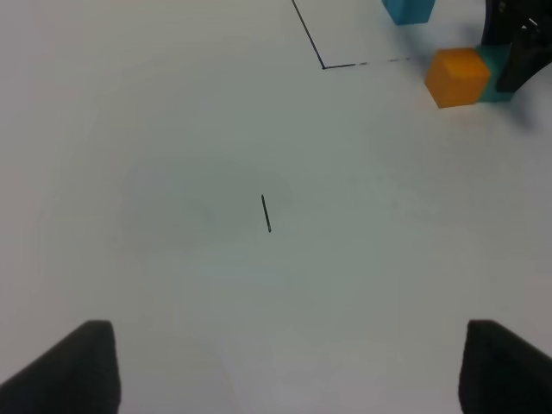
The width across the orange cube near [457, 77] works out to six centimetres.
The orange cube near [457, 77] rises four centimetres from the work surface.
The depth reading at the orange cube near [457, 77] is forty-nine centimetres.
